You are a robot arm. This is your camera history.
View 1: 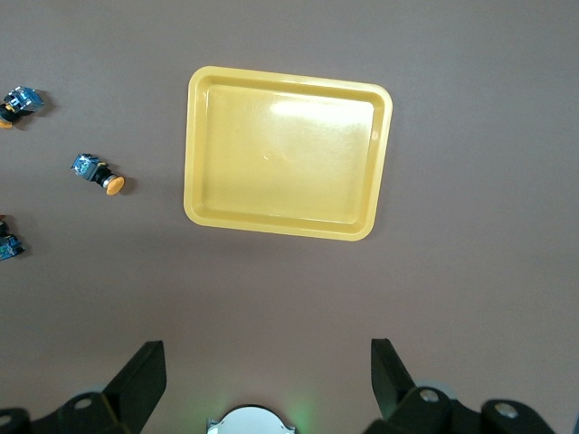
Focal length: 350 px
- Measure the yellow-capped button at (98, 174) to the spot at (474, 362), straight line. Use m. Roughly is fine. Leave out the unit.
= 0.80
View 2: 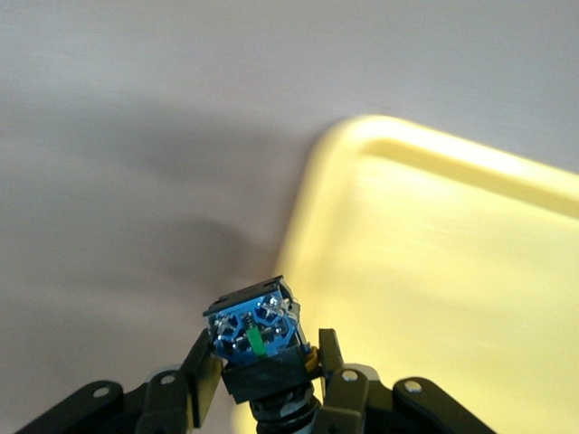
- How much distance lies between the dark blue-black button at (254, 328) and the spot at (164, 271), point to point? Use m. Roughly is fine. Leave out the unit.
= 0.16
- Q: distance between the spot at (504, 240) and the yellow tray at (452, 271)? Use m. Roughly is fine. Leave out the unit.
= 0.04
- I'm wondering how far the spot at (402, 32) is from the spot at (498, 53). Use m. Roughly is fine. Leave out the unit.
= 0.06
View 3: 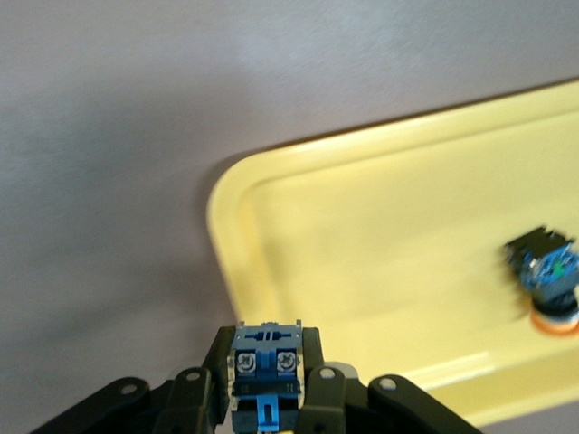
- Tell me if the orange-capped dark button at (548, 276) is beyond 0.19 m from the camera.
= yes
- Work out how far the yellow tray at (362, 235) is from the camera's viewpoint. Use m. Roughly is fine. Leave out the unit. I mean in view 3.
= 0.25
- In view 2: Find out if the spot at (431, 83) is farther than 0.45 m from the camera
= no
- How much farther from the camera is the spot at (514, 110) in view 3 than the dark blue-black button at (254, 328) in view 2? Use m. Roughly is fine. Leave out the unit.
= 0.07
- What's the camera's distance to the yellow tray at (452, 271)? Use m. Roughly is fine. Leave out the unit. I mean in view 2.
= 0.26
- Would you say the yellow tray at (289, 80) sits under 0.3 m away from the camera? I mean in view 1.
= no
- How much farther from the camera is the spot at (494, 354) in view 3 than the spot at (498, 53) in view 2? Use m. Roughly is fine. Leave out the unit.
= 0.08
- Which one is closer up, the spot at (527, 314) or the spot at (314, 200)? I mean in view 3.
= spot at (314, 200)
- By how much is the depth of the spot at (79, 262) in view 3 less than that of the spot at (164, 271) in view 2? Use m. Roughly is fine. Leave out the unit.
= 0.04
